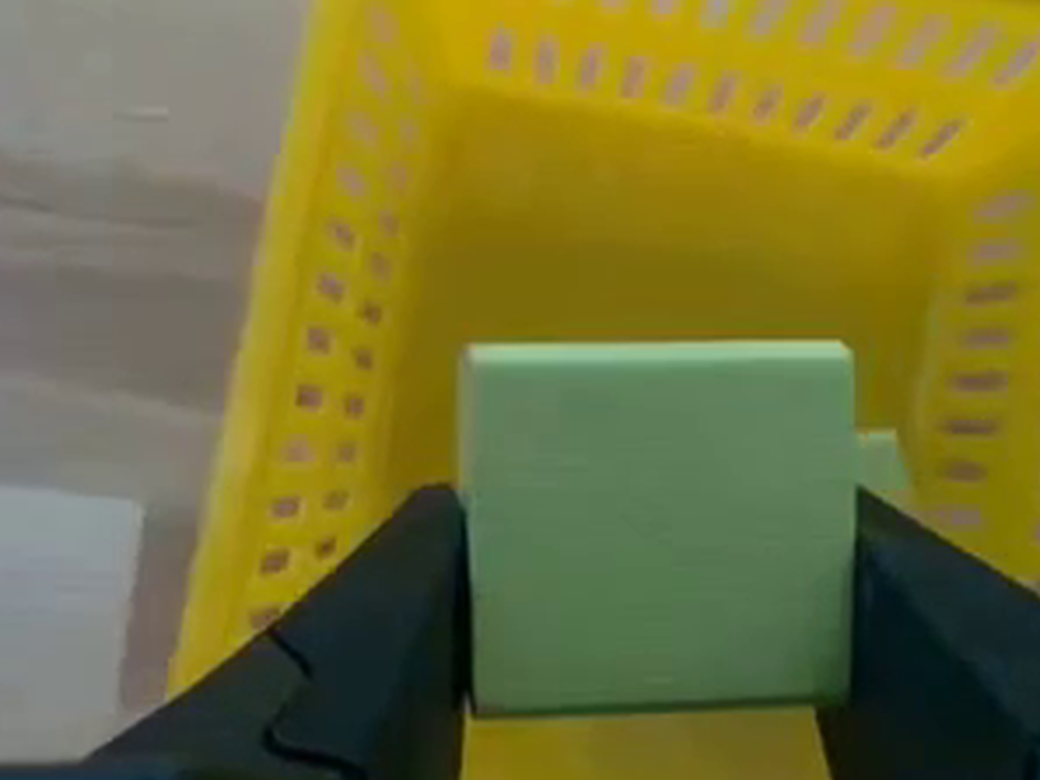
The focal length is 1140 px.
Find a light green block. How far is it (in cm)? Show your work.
Location: (656, 456)
Endpoints: (470, 528), (852, 528)
Size in pixels = 852 − 470 = 382 px
True size ≈ 3.0 cm
Distance from the camera = focal length × true size / size in pixels = 1140 × 3.0 / 382 = 9.0 cm
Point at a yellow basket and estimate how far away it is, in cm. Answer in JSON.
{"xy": [702, 110], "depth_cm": 18.5}
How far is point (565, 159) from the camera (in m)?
0.191
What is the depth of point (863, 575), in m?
0.087
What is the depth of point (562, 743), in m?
0.187
